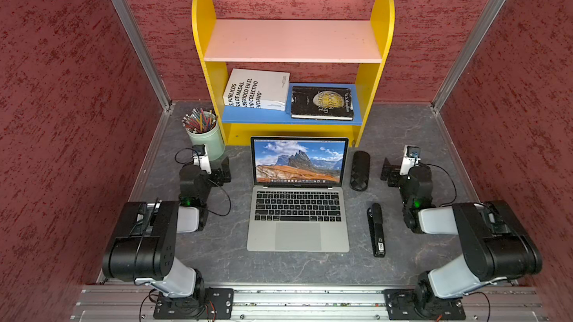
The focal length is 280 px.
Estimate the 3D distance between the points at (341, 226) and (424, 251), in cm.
25.1
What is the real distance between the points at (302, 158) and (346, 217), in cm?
23.5
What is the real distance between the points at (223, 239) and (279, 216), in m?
0.180
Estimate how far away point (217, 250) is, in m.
0.847
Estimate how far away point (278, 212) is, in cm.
91.1
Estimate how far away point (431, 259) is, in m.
0.835
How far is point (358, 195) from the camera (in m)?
0.961
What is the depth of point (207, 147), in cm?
84.8
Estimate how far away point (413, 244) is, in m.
0.865
